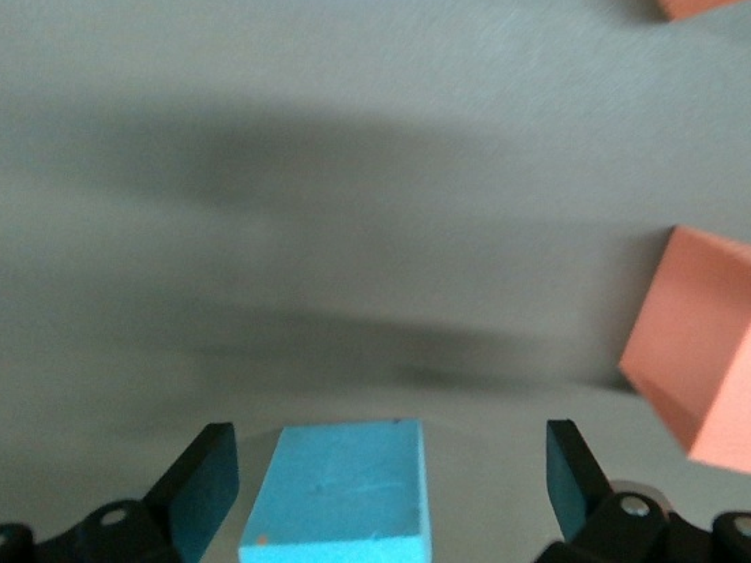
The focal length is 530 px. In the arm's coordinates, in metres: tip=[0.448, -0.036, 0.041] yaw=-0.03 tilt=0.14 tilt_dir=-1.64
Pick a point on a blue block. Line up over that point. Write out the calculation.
Blue block: pixel (344, 491)
Going straight down, the gripper lands at: (399, 353)
Offset right in the picture ≈ -0.020 m
Offset up in the picture ≈ -0.037 m
Picture right, in the arm's axes = (cos(yaw), sin(yaw)) = (cos(-0.03), sin(-0.03)) = (1.000, -0.030)
Picture up, in the arm's axes = (-sin(yaw), cos(yaw)) = (0.030, 1.000)
Move = offset right × picture right + offset up × picture up = -0.020 × (1.000, -0.030) + (-0.037) × (0.030, 1.000) = (-0.021, -0.036) m
New position = tip + move = (0.448, -0.036) + (-0.021, -0.036) = (0.427, -0.072) m
Distance to move = √((-0.021)² + (-0.036)²) = 0.042 m
Lined up already (within 0.02 m)? 0.042 ≥ 0.02, so no
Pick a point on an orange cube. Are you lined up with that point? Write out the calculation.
Orange cube: pixel (743, 352)
Going straight down, the gripper lands at: (399, 353)
Offset right in the picture ≈ 0.101 m
Offset up in the picture ≈ 0.029 m
Picture right, in the arm's axes = (cos(yaw), sin(yaw)) = (cos(-0.03), sin(-0.03)) = (1.000, -0.030)
Picture up, in the arm's axes = (-sin(yaw), cos(yaw)) = (0.030, 1.000)
Move = offset right × picture right + offset up × picture up = 0.101 × (1.000, -0.030) + 0.029 × (0.030, 1.000) = (0.102, 0.026) m
New position = tip + move = (0.448, -0.036) + (0.102, 0.026) = (0.550, -0.010) m
Distance to move = √(0.102² + 0.026²) = 0.105 m
Lined up (within 0.02 m)? 0.105 ≥ 0.02, so no
